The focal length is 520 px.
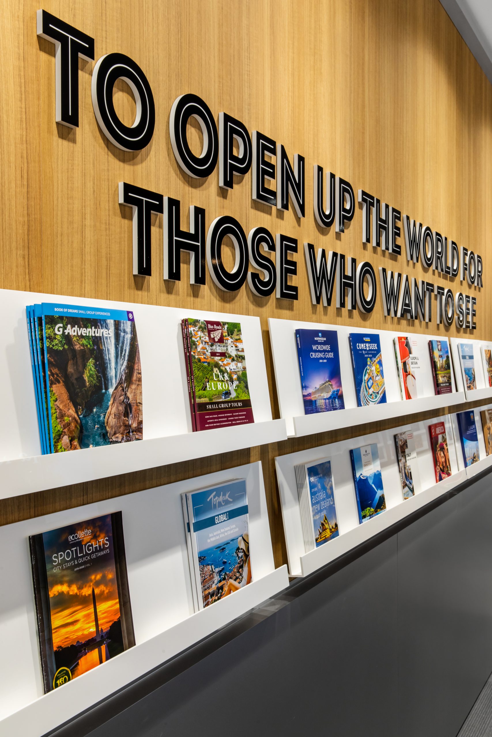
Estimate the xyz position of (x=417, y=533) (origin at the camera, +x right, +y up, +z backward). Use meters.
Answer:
(0.76, -0.73, -2.28)

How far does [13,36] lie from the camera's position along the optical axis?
3.10 ft

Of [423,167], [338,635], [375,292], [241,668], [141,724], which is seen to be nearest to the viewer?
[141,724]

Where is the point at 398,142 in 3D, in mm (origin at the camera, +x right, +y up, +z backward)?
(685, 1015, -2322)

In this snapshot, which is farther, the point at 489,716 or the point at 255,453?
the point at 489,716

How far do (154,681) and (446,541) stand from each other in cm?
184

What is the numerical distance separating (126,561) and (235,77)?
4.23 ft

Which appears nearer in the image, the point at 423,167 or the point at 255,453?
the point at 255,453

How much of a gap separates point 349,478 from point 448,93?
2280 mm

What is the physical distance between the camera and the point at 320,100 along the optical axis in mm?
1797

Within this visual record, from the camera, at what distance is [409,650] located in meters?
2.16

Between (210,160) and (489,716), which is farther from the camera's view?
(489,716)

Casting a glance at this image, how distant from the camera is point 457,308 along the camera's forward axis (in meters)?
2.91

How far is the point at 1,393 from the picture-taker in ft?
2.85

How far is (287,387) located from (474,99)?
106 inches

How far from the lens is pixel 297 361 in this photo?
5.21 ft

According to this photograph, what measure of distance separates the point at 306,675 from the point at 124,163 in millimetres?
1519

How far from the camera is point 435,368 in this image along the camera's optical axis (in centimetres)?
243

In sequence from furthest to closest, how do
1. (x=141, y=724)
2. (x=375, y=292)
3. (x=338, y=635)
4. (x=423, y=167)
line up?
(x=423, y=167), (x=375, y=292), (x=338, y=635), (x=141, y=724)

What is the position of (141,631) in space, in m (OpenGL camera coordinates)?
(-0.22, -0.54, -1.06)

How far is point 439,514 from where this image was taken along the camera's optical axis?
2.46 m

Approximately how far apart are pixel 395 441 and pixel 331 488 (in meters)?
0.58

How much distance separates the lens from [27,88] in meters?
0.97
